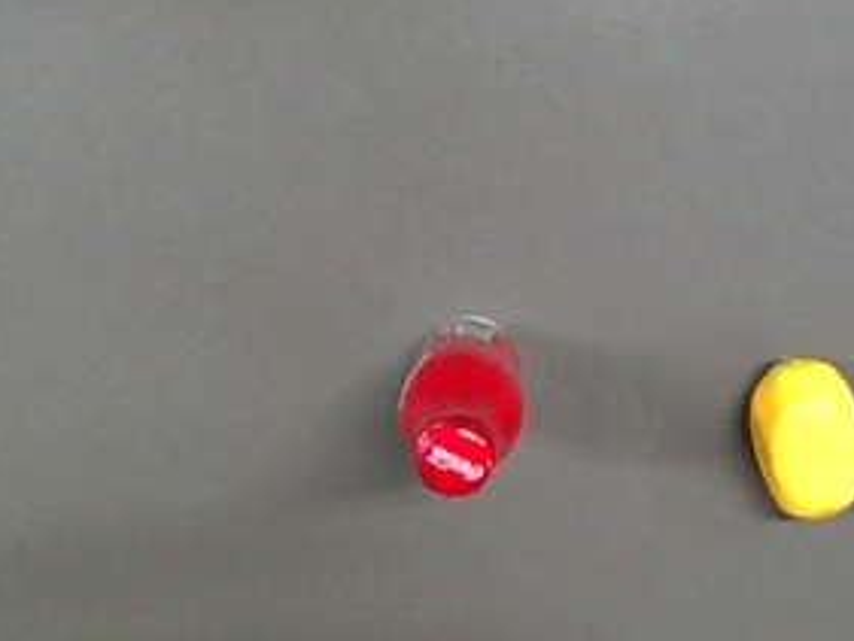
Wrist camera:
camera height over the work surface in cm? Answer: 59 centimetres
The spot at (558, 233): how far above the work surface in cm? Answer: 0 centimetres
